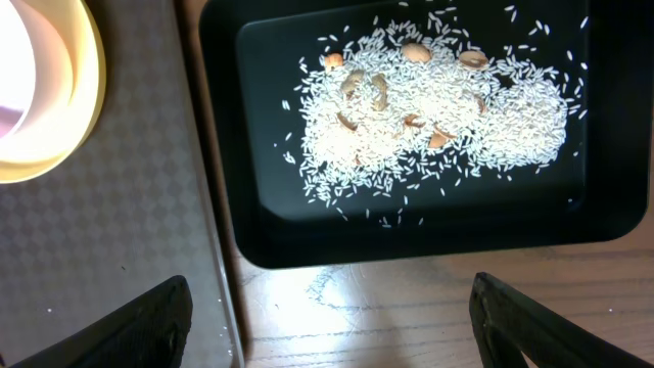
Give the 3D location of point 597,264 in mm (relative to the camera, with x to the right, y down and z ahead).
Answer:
(217, 65, 261)

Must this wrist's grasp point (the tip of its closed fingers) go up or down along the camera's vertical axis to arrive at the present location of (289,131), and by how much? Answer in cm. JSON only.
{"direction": "up", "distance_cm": 7.4}

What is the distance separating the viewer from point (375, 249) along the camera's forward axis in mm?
247

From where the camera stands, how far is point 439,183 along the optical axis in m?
0.254

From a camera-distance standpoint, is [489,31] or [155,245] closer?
[489,31]

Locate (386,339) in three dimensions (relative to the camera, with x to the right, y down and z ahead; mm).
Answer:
(54, 136, 285)

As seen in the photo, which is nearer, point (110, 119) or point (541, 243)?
point (541, 243)

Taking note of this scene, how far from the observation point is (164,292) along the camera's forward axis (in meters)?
0.082

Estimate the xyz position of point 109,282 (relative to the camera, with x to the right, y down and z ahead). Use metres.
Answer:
(-0.189, 0.089, 0.291)

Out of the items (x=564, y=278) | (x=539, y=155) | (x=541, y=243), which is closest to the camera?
(x=541, y=243)

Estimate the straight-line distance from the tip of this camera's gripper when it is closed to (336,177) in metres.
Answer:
0.168

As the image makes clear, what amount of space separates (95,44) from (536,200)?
0.347 m

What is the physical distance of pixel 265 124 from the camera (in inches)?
10.02

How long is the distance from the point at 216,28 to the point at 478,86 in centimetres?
18.7

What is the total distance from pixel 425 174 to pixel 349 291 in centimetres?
11.6

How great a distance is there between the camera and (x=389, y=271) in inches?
10.75

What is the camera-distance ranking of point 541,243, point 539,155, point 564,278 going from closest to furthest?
point 541,243, point 539,155, point 564,278

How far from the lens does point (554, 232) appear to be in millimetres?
237

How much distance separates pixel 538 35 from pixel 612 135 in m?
0.086

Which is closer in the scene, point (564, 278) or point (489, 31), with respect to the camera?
point (489, 31)

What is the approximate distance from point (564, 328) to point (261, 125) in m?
0.226

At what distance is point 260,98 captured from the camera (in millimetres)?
251

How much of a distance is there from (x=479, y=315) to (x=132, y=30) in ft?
0.945

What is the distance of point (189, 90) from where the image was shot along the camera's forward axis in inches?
10.01

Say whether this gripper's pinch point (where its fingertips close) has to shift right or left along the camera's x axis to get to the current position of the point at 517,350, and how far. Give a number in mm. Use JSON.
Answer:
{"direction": "right", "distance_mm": 48}

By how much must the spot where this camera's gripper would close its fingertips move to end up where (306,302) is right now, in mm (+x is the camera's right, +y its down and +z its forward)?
(-15, 67, 188)

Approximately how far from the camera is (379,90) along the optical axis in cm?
24.0
